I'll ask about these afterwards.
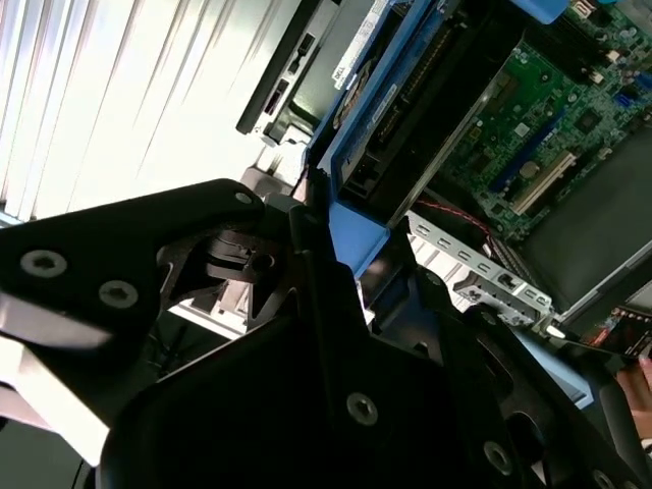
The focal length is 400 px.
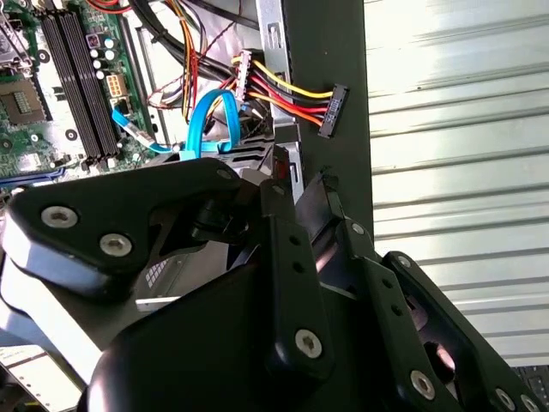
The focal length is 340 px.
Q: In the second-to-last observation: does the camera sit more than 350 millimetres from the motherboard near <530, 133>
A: yes
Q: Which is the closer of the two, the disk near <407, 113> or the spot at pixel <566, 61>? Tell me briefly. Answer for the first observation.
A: That's the disk near <407, 113>.
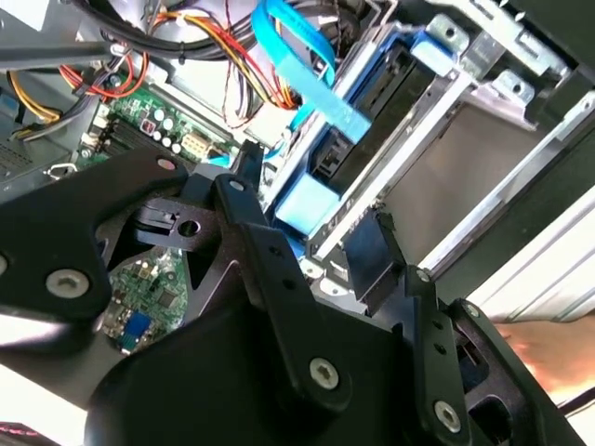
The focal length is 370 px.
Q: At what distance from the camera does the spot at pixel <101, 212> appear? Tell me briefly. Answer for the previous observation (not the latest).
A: Maybe 75 millimetres.
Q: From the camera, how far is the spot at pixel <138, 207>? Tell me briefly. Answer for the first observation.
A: Roughly 87 millimetres from the viewpoint.
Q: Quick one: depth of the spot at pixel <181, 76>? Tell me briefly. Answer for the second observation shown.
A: 322 millimetres.
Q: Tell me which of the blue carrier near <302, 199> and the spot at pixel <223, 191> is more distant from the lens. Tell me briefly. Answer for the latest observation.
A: The blue carrier near <302, 199> sits farther back.
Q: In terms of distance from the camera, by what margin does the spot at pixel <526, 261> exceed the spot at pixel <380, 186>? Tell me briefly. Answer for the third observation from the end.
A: Estimated 330 millimetres.
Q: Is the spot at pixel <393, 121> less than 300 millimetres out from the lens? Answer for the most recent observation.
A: yes
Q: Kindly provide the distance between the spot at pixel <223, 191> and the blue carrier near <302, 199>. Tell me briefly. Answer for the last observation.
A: Somewhere around 74 millimetres.
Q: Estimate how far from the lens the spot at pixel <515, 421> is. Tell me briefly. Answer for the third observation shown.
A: That's 90 millimetres.
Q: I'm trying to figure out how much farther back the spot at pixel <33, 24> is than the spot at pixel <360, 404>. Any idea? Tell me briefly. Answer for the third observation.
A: by 76 millimetres
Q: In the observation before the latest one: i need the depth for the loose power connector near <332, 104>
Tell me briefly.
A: The depth is 157 millimetres.
